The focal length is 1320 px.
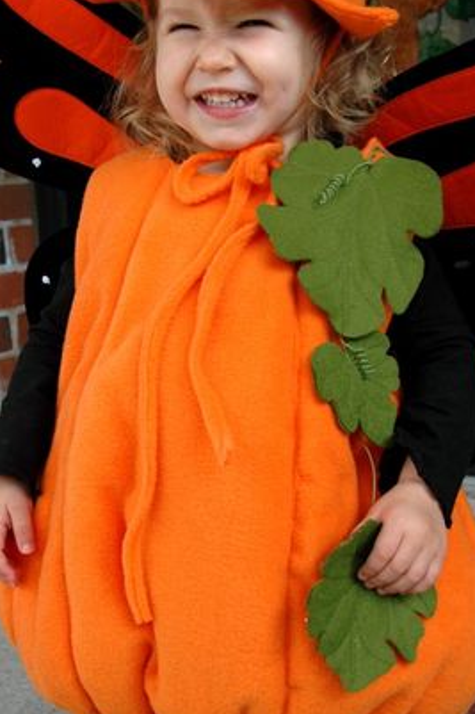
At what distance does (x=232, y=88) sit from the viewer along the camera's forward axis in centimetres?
148

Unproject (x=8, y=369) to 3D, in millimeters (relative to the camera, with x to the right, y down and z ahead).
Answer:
(-728, 39, 4173)

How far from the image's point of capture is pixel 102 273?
5.11 ft

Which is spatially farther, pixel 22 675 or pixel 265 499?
pixel 22 675

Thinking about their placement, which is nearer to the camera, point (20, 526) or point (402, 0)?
point (20, 526)

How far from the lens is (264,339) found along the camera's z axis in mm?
1438

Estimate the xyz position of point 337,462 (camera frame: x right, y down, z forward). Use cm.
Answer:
(11, 11, 143)

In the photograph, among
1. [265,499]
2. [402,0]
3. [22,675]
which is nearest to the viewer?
[265,499]

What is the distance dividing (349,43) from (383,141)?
0.17 metres

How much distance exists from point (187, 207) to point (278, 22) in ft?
0.76

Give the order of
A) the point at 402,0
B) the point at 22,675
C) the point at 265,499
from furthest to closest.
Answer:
the point at 402,0 > the point at 22,675 > the point at 265,499

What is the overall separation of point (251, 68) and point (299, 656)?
0.64m

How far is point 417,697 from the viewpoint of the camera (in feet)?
4.87

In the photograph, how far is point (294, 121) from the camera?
5.09ft

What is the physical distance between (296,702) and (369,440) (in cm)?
29

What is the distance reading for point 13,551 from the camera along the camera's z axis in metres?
1.61

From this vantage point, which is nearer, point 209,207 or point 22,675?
point 209,207

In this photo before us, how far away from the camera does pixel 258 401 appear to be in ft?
4.65

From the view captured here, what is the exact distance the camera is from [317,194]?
4.79 ft

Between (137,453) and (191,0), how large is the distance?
508 mm

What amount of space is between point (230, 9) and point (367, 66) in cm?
20

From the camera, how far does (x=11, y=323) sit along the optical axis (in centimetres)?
417

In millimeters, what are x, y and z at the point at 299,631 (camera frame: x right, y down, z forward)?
(67, 294, 1421)
